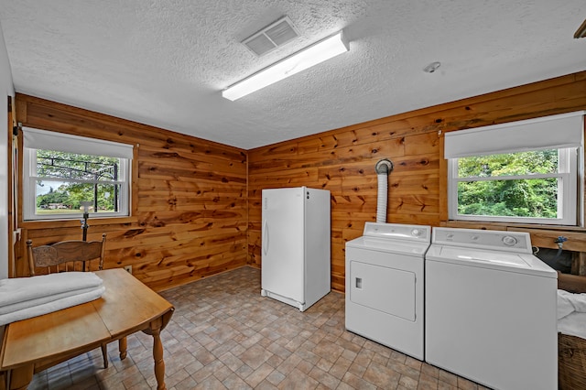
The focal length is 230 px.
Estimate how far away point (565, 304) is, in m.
1.596
